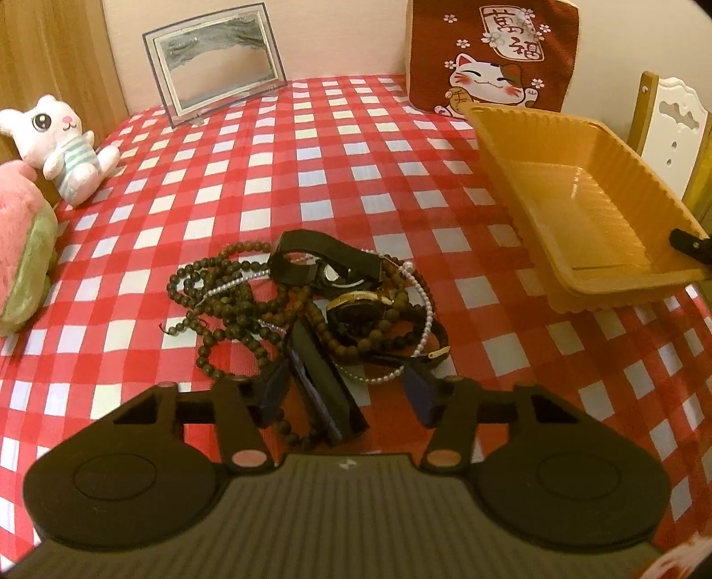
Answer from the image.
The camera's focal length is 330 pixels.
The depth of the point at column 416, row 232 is 0.270 m.
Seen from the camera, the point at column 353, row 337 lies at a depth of 0.183 m.
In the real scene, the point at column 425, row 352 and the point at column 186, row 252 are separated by 0.209 m, point to point.
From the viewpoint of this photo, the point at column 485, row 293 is 0.229 m away.
